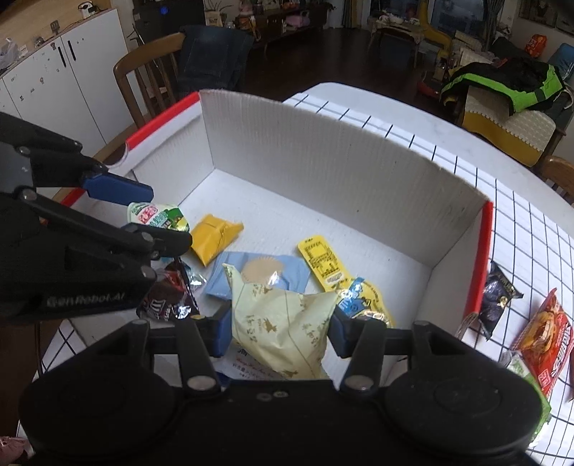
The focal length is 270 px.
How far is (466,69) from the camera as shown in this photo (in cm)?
108.5

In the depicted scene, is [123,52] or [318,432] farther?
[123,52]

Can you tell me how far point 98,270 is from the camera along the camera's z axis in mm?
76

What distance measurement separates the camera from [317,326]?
0.116m

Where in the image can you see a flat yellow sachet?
[321,262]

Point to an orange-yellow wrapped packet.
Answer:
[213,237]

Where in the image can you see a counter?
(520,229)

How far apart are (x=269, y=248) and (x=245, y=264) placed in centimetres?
3.5

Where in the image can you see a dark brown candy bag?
[169,296]

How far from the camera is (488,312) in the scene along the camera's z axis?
18.8 cm

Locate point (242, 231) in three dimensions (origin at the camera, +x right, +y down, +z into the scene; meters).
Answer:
(-0.039, -0.013, 0.260)

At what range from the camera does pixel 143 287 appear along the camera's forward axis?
96 millimetres

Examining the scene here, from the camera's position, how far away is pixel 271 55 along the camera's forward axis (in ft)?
7.554

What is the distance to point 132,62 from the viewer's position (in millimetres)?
657

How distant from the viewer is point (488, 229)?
0.132 metres

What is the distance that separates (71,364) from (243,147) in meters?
0.247

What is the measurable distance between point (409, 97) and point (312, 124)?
223.9 cm

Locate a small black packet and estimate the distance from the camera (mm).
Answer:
(497,298), 187 mm

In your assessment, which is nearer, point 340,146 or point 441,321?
point 441,321

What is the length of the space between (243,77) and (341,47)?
2.411 meters

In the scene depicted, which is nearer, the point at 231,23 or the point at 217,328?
the point at 217,328

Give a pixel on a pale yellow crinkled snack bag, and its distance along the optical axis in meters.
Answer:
(280, 330), 0.120 meters

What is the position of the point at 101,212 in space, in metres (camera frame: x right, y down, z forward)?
(-0.153, -0.028, 0.190)
